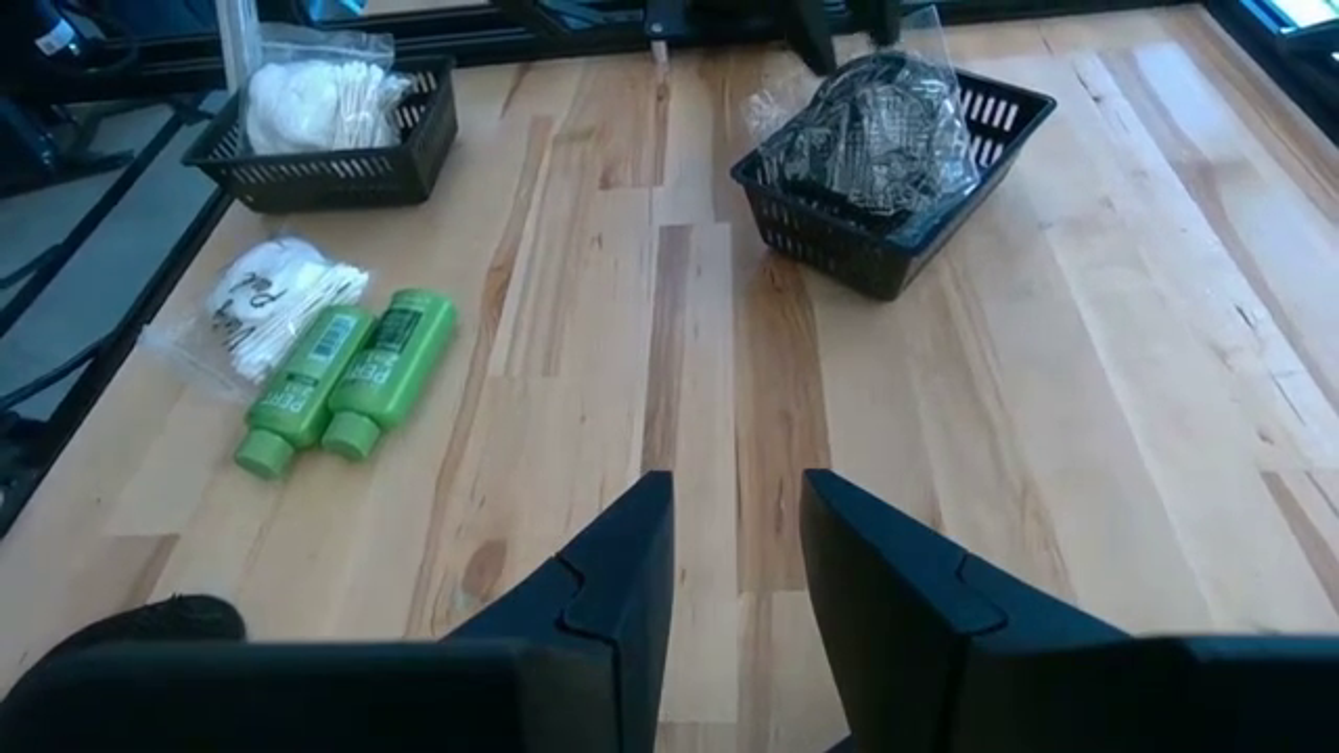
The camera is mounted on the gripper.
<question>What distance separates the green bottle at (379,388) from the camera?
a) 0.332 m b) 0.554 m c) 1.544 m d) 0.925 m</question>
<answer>a</answer>
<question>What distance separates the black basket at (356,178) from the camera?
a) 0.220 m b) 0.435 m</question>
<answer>b</answer>
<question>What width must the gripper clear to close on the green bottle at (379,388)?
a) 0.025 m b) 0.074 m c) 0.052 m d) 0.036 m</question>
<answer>d</answer>
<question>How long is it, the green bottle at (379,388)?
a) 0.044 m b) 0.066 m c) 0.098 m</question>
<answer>c</answer>
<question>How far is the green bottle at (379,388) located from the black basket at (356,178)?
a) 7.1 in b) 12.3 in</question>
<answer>a</answer>
